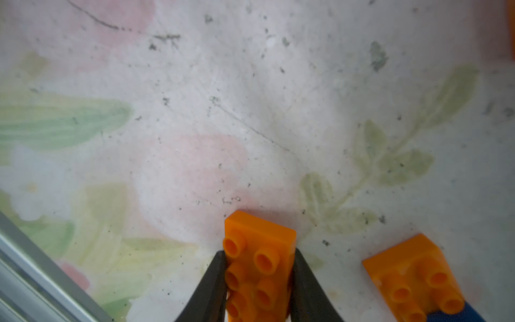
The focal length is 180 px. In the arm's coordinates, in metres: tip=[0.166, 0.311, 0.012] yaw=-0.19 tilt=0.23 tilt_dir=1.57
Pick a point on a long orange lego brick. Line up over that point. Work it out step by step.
Long orange lego brick: pixel (260, 244)
Going straight down, the gripper lands at: (256, 260)
Error right in the image ≈ 0.002 m
Error up in the image ≈ 0.019 m
Image right, in the arm's axes = (cos(yaw), sin(yaw)) = (cos(-0.19), sin(-0.19)) = (0.982, -0.189)
Image up, in the arm's axes = (-sin(yaw), cos(yaw)) = (0.189, 0.982)
Move = error right × image right + error up × image up = 0.002 × (0.982, -0.189) + 0.019 × (0.189, 0.982) = (0.006, 0.018) m
Target = tip + move = (0.166, 0.311) + (0.006, 0.018) = (0.172, 0.329) m
Length of the move = √(0.006² + 0.018²) = 0.019 m
Lined up already (within 0.02 m)? 0.019 < 0.02, so yes
